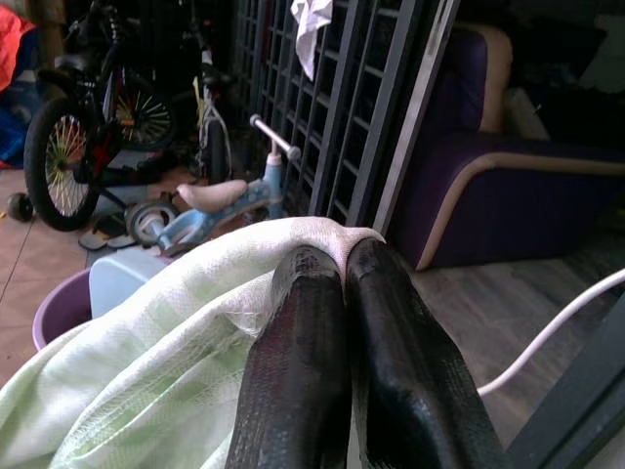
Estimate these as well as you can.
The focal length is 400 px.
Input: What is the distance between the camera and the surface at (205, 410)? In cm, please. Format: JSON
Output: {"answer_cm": 10.7}
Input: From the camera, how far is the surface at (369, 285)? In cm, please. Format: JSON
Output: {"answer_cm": 7.3}
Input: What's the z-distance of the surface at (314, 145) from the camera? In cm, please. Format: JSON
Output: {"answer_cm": 123.8}
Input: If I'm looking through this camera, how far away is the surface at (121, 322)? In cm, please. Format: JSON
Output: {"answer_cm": 11.7}
